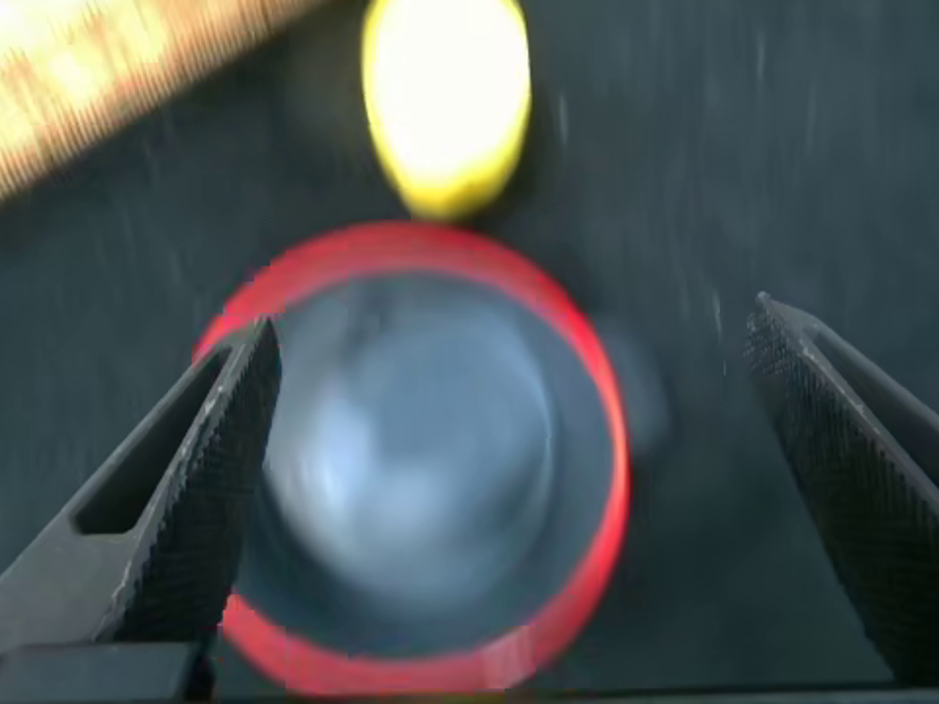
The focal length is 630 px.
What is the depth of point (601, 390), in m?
0.21
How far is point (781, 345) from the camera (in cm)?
10.6
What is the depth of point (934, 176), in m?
0.30
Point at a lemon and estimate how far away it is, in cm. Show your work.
Position in the image: (445, 49)
Edges: (366, 110), (529, 110)
Span in pixels = 529 - 366 = 163 px
True span ~ 6.1 cm
Depth = focal length * true span / span in pixels = 630 * 6.1 / 163 = 23.6 cm
